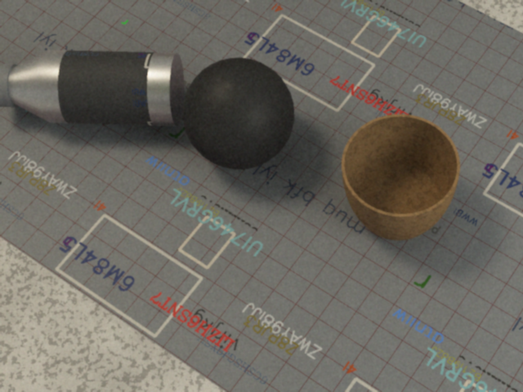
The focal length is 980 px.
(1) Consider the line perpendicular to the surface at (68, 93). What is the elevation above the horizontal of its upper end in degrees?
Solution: 46°
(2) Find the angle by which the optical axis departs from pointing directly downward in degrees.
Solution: 29°
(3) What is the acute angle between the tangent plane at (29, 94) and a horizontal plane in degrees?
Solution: 55°
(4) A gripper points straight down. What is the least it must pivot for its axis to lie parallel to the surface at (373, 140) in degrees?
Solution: 6°
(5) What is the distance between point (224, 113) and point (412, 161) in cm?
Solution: 13.4 cm
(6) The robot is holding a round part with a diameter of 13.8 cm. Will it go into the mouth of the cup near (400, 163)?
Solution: no
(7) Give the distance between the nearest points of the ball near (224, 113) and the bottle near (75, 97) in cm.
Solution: 1.0 cm
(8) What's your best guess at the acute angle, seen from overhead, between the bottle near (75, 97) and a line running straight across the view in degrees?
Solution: 5°
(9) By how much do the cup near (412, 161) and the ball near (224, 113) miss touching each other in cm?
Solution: 4.4 cm
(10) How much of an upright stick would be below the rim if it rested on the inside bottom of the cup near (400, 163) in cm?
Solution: 4.8 cm
